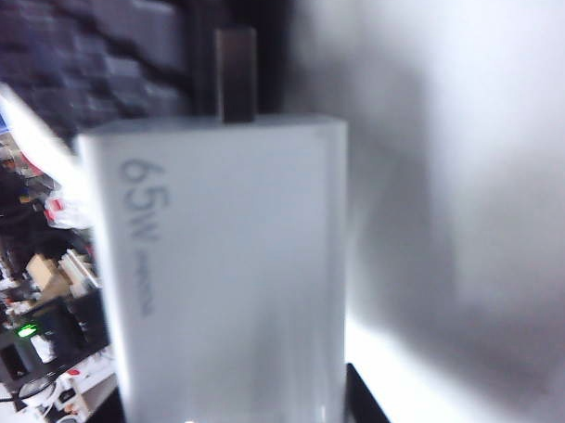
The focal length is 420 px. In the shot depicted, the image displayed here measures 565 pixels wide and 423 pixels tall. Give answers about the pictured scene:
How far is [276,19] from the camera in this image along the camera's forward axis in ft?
0.29

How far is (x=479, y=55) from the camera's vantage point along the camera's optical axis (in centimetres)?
6.3

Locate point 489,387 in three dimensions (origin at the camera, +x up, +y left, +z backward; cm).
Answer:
(-3.6, -4.3, -8.8)

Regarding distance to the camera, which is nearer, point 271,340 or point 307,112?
point 271,340

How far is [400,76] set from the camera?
7.3 cm

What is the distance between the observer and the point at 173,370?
7.0 cm

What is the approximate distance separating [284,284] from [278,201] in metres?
0.01

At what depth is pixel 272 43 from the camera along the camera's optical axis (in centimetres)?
9.1

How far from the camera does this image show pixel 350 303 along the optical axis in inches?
4.35

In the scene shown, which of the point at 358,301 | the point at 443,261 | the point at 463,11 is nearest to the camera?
the point at 463,11

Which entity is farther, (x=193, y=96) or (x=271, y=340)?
(x=193, y=96)

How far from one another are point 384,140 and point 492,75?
0.074 feet

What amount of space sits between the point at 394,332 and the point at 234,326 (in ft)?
0.16

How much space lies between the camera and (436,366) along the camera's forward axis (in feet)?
0.32

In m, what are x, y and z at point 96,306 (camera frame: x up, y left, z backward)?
(-0.109, 0.214, -0.490)

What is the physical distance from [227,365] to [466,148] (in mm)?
54

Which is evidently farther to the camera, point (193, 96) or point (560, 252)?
point (193, 96)

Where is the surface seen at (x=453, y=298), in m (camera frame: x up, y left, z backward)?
(-0.017, -0.034, -0.085)

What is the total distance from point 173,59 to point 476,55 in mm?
59

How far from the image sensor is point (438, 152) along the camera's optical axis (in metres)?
0.07

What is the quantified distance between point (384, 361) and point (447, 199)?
0.05 m

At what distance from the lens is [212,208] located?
0.06 m

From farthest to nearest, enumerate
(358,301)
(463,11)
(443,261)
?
(358,301)
(443,261)
(463,11)
